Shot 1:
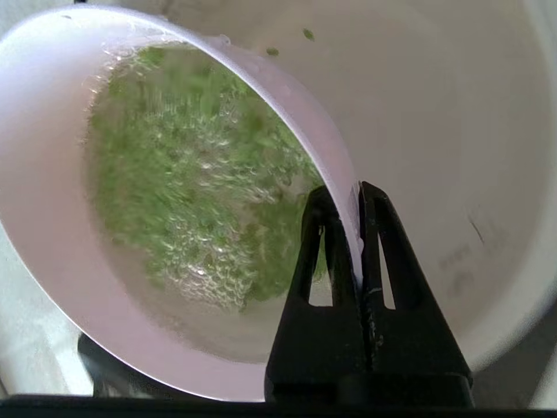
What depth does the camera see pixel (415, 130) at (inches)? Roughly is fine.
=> 10
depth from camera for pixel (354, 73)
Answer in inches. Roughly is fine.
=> 10
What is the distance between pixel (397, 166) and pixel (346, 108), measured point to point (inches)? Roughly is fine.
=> 2
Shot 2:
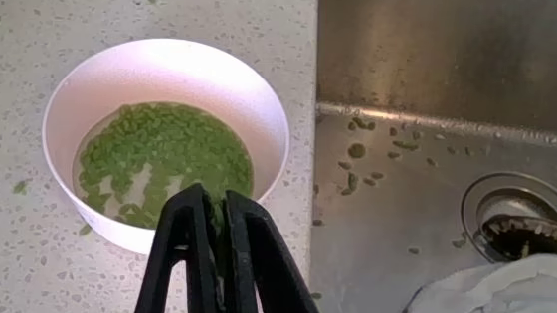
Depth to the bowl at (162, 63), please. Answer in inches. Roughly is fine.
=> 13
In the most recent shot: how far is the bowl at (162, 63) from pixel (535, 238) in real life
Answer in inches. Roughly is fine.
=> 18
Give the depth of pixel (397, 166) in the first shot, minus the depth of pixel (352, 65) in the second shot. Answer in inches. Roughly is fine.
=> -15
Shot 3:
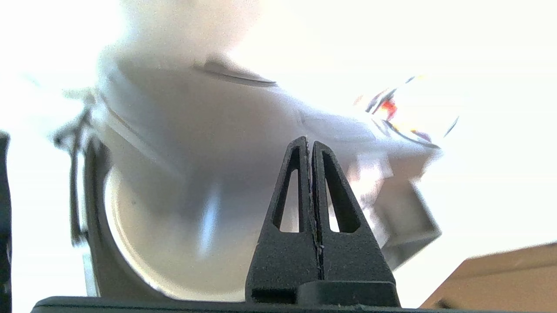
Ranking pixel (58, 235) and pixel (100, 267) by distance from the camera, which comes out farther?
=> pixel (58, 235)
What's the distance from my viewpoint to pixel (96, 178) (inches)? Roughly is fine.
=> 12
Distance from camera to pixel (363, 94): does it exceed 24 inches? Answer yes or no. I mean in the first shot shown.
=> no
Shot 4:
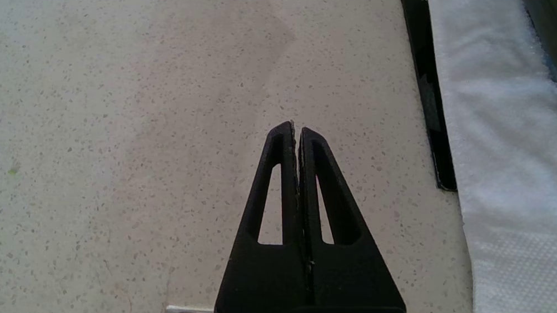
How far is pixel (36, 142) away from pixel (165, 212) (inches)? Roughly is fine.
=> 5
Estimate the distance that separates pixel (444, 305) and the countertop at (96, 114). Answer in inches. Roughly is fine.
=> 12
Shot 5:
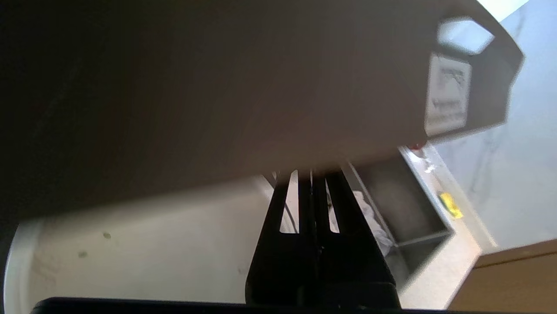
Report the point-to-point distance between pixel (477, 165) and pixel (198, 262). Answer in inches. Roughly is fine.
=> 35
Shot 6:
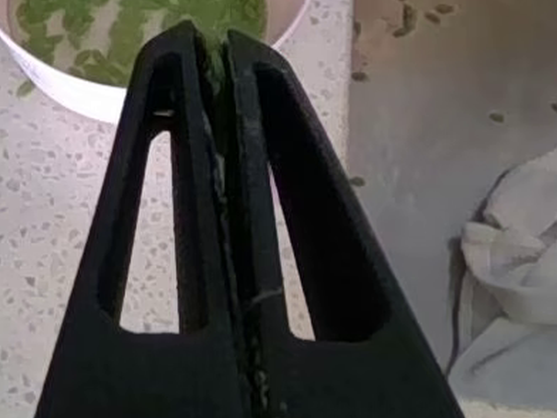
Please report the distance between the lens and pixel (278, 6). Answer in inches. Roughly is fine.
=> 13
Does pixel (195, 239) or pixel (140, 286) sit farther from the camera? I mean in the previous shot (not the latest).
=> pixel (195, 239)
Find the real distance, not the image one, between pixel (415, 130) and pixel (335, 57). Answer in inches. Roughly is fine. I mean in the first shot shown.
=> 3
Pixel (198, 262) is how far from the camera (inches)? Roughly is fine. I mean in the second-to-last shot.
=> 14
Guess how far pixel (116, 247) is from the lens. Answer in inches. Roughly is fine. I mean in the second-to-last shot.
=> 13
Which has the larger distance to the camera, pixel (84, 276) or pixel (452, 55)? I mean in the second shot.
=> pixel (452, 55)
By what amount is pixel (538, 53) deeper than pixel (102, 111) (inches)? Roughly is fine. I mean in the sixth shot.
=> 13
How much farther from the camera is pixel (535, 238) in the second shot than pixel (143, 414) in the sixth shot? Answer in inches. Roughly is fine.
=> 23
